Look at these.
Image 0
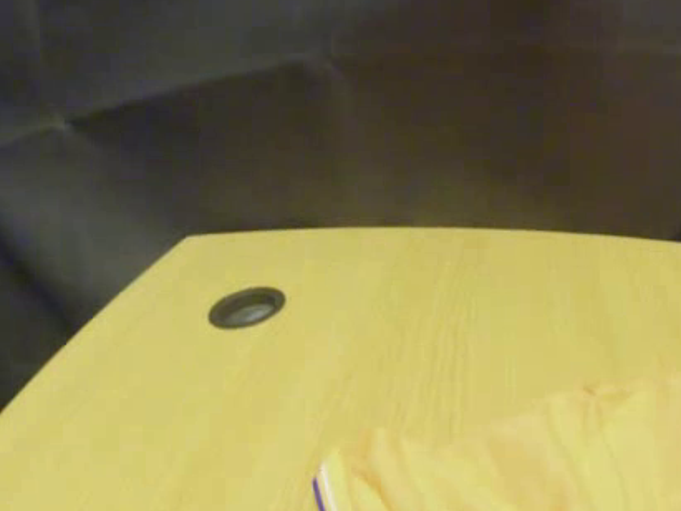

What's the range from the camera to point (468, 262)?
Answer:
About 17.0 inches.
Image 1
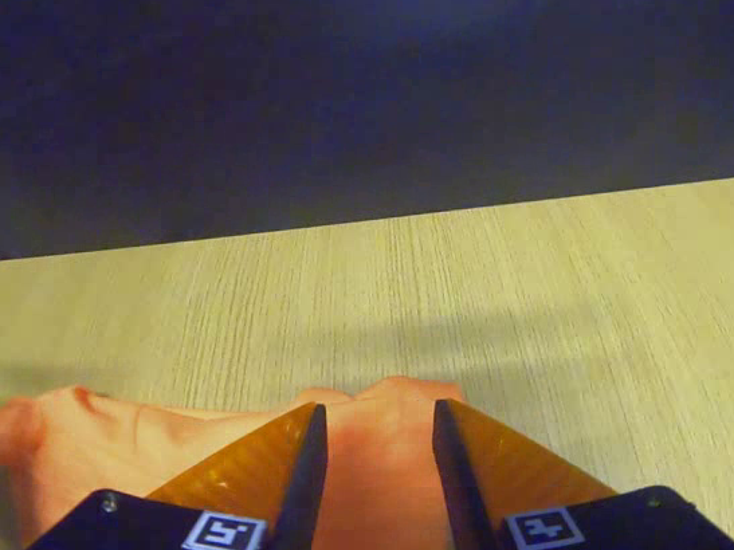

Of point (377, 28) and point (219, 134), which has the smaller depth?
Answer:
Point (377, 28).
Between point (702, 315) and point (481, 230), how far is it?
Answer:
About 9.2 inches.
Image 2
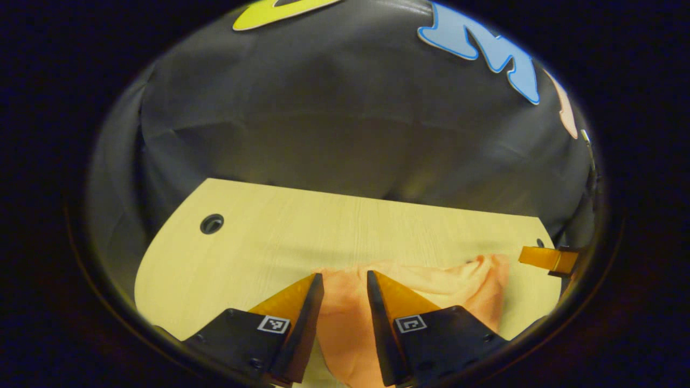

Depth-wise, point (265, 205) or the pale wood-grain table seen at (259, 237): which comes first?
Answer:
The pale wood-grain table seen at (259, 237).
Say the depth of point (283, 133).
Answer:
About 11.8 inches.
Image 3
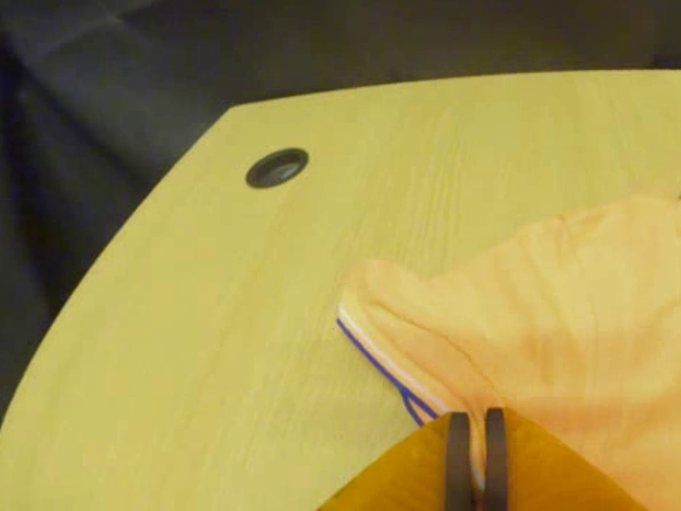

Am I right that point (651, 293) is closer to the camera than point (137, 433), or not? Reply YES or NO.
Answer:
YES.
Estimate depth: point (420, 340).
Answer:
About 7.2 inches.
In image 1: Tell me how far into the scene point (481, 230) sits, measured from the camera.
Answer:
About 16.0 inches.
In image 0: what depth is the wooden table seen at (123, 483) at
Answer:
About 9.0 inches.
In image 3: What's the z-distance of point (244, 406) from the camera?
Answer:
About 8.5 inches.
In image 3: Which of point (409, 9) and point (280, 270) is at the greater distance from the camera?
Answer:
Point (409, 9).
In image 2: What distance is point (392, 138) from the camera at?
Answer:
About 11.5 inches.
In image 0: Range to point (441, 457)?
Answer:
About 8.6 inches.
